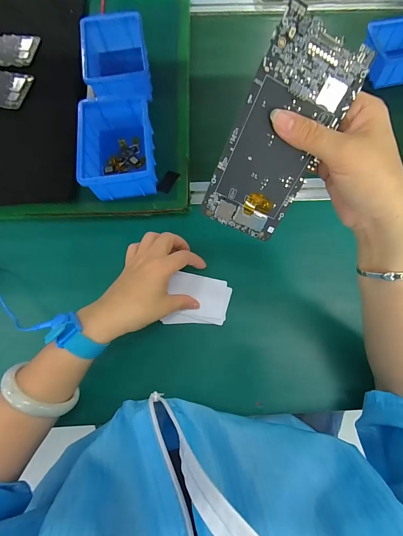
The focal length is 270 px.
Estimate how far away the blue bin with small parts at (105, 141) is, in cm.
40.3
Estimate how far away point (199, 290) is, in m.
0.376
